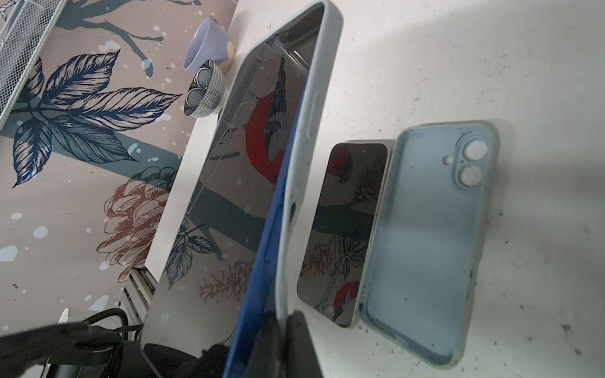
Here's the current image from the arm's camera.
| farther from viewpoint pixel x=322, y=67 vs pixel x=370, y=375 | pixel x=370, y=375 |
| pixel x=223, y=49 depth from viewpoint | 0.605 metres |
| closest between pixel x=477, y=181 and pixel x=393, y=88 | pixel x=477, y=181 |
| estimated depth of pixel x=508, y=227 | 0.198 metres |
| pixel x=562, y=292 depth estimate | 0.175 metres |
